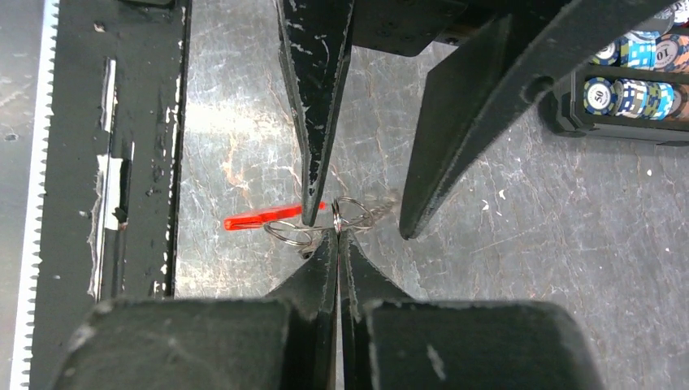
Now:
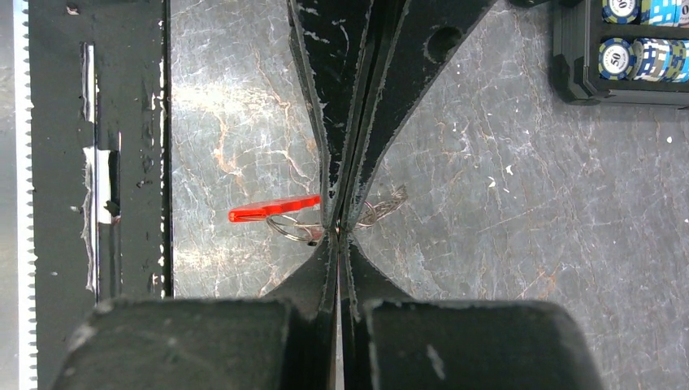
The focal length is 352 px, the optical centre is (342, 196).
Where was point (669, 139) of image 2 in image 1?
[649, 172]
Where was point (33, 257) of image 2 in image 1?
[38, 260]
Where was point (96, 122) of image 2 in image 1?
[111, 131]
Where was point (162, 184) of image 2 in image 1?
[170, 194]
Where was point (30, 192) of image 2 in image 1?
[41, 195]
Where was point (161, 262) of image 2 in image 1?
[163, 270]
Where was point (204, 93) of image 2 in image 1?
[217, 109]
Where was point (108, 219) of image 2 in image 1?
[115, 225]
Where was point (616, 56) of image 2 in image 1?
[599, 93]
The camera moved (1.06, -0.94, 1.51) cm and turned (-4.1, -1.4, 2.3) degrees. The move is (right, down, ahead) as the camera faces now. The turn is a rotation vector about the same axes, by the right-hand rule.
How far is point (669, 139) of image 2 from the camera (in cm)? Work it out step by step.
Match in image 1: (649, 172)
Lens distortion: small
Corrected for the turn = (649, 172) rotated by (4.1, 1.4, -2.3) degrees = (666, 133)
Disparity in y = 133 − 139 = -6 px, too small to triangulate
Depth by eye ≈ 40.4 cm
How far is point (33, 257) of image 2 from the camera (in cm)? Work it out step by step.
Match in image 1: (38, 260)
Lens distortion: small
Corrected for the turn = (38, 260) rotated by (4.1, 1.4, -2.3) degrees = (58, 245)
Disparity in x = 58 − 33 = 25 px
Pixels from centre = 58 − 342 = -284 px
Depth = (focal length × move right − pixels from centre × move ahead) / disparity = (352 × 1.06 − (-284) × 1.51) / 25 = (373.12 − (-428.84)) / 25 = 801.96 / 25 = 32.1 cm
